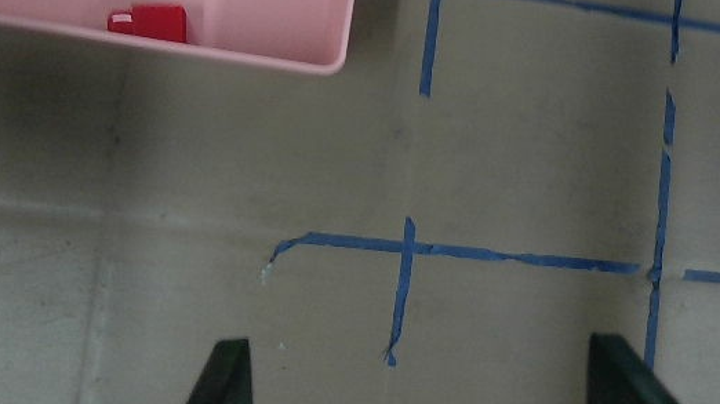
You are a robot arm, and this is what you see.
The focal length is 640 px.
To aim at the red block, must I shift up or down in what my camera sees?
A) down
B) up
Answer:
B
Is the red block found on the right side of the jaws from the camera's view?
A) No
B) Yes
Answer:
A
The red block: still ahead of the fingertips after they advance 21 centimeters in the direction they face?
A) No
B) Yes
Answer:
B
